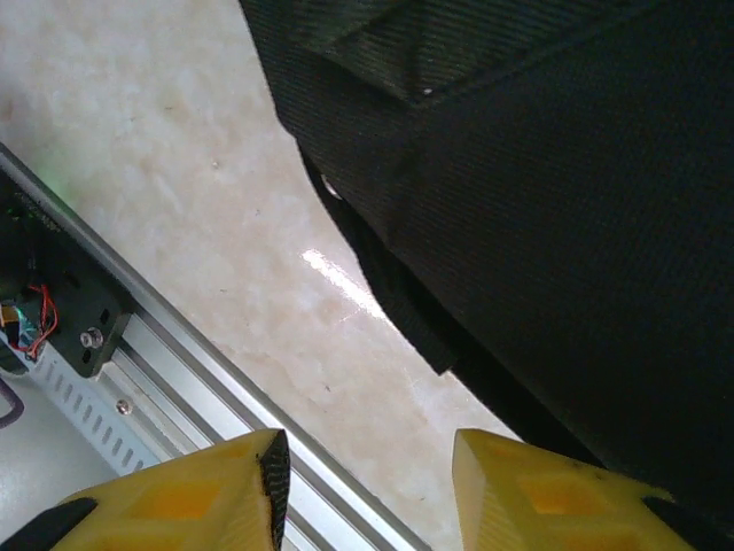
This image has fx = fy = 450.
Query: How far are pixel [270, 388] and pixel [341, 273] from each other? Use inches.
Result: roughly 3.2 in
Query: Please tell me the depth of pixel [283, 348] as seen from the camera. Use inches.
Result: roughly 9.7 in
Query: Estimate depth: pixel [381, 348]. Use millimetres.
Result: roughly 224 mm
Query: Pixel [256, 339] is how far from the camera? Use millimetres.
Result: roughly 252 mm
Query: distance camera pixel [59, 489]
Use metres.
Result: roughly 0.342 m
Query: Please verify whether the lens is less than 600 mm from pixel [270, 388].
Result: yes
